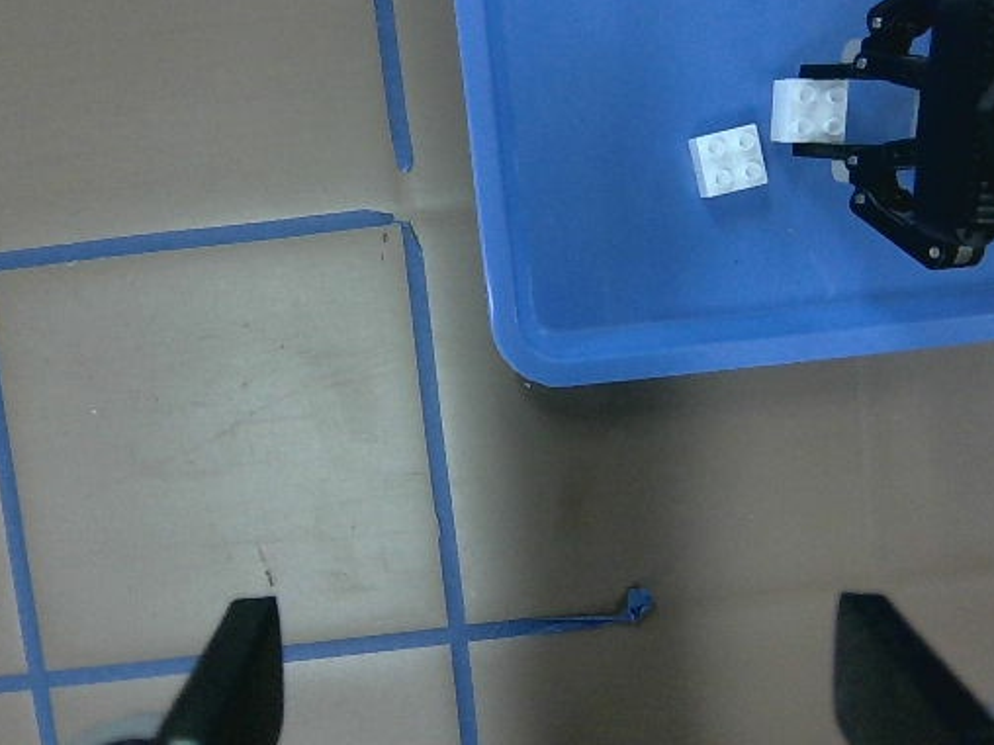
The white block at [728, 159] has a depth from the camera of 47.4 cm.
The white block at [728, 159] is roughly 3.6 cm across.
